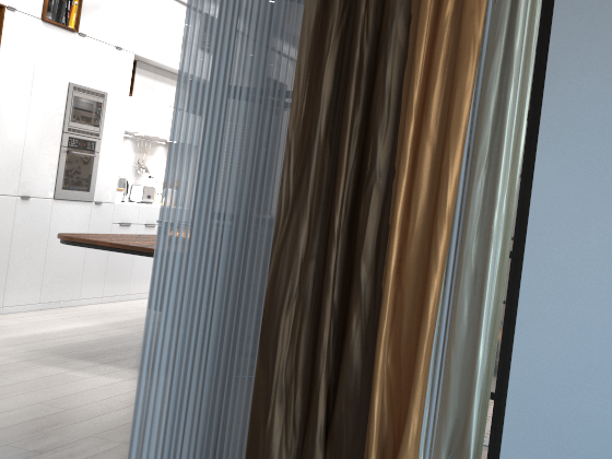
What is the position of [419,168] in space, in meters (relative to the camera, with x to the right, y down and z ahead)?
(0.39, -0.21, 3.33)

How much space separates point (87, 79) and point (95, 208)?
1.20m

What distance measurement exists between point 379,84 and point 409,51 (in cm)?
16

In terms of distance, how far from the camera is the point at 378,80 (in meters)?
3.36

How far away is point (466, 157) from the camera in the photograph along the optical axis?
3320 mm

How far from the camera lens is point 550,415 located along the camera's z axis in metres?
3.26

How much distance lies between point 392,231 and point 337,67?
0.62 m

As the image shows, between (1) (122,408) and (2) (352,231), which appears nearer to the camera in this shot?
(2) (352,231)

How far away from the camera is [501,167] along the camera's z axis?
3198 millimetres

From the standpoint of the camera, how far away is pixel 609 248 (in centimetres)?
320

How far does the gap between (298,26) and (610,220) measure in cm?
132

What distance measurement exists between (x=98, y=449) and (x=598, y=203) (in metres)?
2.47

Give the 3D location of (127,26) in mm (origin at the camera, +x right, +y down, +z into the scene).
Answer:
(-1664, -1898, 9135)

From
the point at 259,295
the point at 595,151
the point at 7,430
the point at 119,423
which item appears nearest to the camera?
the point at 595,151

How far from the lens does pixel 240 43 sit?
11.9 ft

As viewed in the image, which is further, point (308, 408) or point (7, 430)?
point (7, 430)

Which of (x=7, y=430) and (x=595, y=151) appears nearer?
(x=595, y=151)

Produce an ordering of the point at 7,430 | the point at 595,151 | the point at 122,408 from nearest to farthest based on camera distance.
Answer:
the point at 595,151
the point at 7,430
the point at 122,408

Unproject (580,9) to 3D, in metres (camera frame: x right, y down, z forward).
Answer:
(0.94, -0.76, 3.24)

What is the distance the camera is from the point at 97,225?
914 cm

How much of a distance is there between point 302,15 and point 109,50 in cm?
573

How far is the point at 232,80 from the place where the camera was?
11.9 feet

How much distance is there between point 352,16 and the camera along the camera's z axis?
134 inches
